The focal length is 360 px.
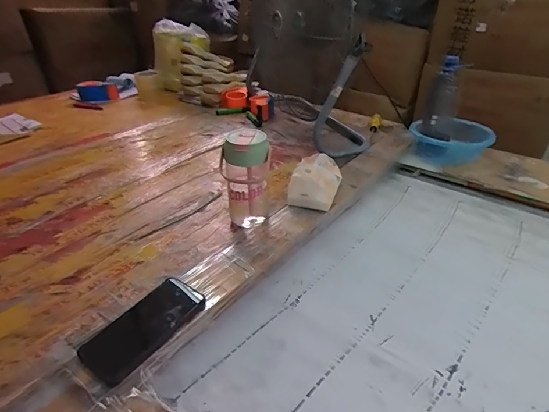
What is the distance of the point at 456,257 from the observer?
729 millimetres

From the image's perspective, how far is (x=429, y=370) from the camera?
51.8 centimetres

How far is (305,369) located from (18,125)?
1221 mm

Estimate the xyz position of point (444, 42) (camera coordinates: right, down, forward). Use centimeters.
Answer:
(83.2, -80.0, 178.1)

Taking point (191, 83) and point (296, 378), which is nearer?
point (296, 378)

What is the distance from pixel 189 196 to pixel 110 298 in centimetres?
31.8

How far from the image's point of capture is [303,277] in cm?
68.7

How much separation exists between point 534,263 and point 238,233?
577 millimetres

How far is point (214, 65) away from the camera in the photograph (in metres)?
1.490

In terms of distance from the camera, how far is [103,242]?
2.287 feet

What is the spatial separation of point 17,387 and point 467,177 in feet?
3.324

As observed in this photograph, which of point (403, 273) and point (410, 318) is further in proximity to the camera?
point (403, 273)

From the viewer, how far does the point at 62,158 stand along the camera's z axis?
1023 mm

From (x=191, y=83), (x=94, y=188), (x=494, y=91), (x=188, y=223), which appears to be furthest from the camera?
(x=494, y=91)

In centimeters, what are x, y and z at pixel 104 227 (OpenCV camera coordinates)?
(-34.3, 4.4, 73.3)

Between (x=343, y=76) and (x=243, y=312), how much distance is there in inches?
23.71

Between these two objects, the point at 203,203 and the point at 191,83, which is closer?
the point at 203,203

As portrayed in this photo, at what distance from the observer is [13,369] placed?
1.547ft

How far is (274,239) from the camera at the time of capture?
2.271 ft

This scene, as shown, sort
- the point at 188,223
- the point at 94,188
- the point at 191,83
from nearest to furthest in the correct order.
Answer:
the point at 188,223, the point at 94,188, the point at 191,83

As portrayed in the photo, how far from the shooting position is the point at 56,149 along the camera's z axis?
1.081 meters

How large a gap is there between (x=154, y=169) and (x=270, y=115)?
524 mm

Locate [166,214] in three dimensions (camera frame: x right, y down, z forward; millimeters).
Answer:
(-229, 18, 771)
